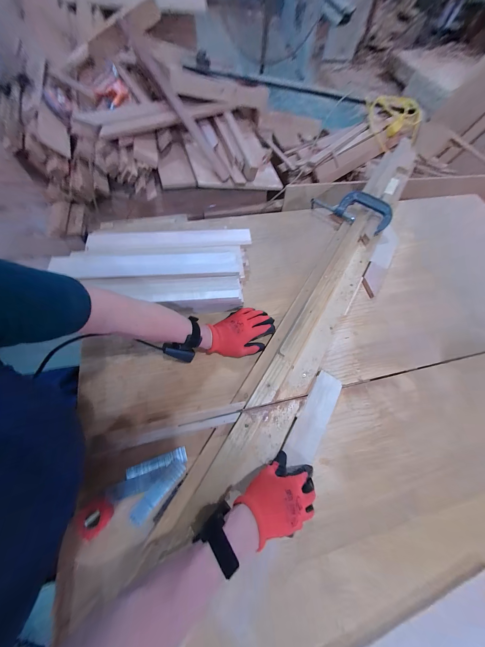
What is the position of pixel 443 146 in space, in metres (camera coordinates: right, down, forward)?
(1.150, -1.010, 1.179)

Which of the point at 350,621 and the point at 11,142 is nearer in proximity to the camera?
the point at 350,621

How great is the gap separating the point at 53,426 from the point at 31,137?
93.3cm

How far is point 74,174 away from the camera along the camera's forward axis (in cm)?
80.2

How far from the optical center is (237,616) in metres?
0.325

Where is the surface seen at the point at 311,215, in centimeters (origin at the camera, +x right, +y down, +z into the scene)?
(25.6, -40.1, 76.3)

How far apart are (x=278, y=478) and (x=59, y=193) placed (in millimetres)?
1204

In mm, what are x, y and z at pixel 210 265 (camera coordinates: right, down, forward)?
(-79, -143, 507)

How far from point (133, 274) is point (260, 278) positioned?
13.29 inches

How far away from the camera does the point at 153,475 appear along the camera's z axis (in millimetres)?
407

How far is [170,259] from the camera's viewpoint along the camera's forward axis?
1.656 ft

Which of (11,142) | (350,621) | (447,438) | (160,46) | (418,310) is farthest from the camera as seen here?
(160,46)

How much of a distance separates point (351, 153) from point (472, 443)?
1.499 m

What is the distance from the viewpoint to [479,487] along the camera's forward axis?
0.414 metres

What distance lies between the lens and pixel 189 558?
263mm

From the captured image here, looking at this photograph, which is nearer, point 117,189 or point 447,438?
point 447,438

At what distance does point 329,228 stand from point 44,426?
92.2 centimetres

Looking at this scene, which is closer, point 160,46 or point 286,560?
point 286,560

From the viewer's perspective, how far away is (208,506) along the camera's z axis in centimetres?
36.2

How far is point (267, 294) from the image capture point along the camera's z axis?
0.596 meters

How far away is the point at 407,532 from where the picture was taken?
0.385 m

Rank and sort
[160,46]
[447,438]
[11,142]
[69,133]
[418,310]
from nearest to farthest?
[447,438]
[418,310]
[11,142]
[69,133]
[160,46]

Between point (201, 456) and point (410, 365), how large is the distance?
55.2 centimetres
